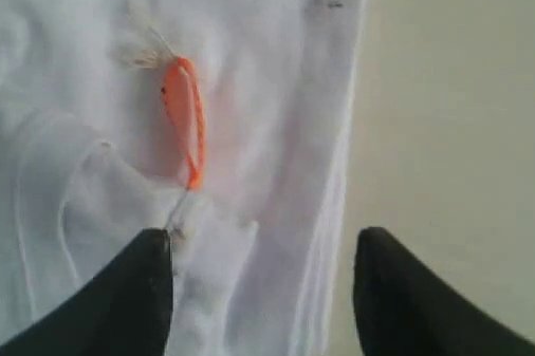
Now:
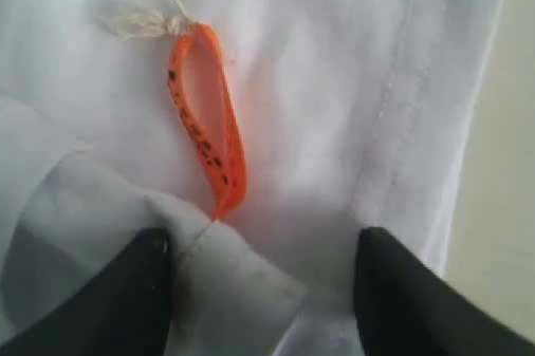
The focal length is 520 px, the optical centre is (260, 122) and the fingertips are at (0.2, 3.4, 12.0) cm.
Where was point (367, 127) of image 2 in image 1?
[290, 117]
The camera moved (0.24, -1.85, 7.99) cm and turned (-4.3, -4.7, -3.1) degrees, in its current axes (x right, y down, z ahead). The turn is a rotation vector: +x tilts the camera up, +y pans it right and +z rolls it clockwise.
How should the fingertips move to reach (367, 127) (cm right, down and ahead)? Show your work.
In image 1: (290, 117)
Lens distortion: small
Corrected for the turn = (290, 117) rotated by (4.3, 4.7, 3.1) degrees = (335, 80)
Shift in y = 80 - 127 = -47 px
Pixels from centre = 80 - 122 = -42 px
Depth = (focal length * move down - pixels from centre * move ahead) / shift = (520 * (-1.85) - (-42) * 7.99) / (-47) = (-962 - (-335.58)) / (-47) = -626.42 / (-47) = 13.3 cm
Right of the camera = (x - centre x) * depth / focal length = (367 - 260) * 13.3 / 520 = 2.7 cm
Down from the camera = (y - centre y) * depth / focal length = (127 - 122) * 13.3 / 520 = 0.1 cm
From the fingertips = (right, down, depth) - fingertips = (2.7, 0.1, 13.3) - (0.2, 3.4, 12.0) = (2.5, -3.3, 1.3) cm
Between the fingers? no
